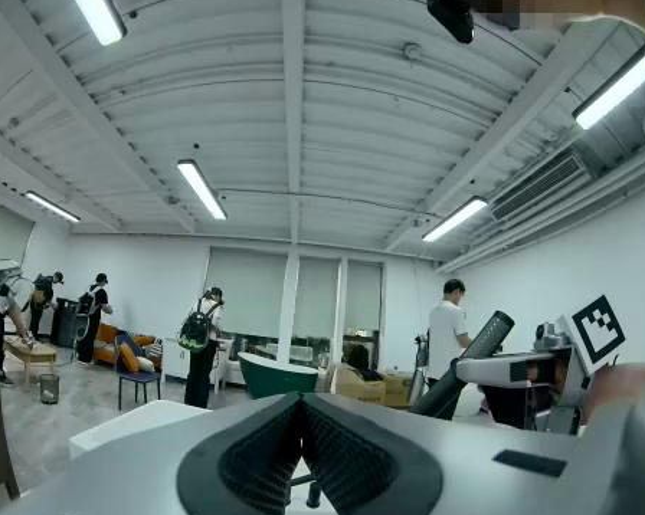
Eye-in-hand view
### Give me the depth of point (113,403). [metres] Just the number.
1.45

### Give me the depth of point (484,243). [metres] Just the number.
3.04

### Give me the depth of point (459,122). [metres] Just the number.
1.66

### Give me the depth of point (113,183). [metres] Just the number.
2.43

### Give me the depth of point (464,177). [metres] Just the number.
2.05

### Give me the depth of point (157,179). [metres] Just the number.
2.44

